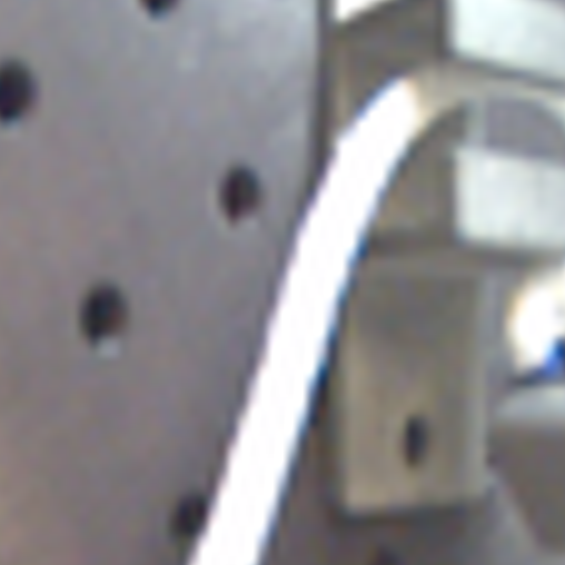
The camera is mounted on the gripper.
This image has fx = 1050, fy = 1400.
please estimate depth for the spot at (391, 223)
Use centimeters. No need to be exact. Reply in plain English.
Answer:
15 cm, roughly.
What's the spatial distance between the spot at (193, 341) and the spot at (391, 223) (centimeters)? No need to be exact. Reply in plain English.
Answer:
Estimated: 3 cm.
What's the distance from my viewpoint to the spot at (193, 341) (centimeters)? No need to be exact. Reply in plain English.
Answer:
Somewhere near 14 cm.
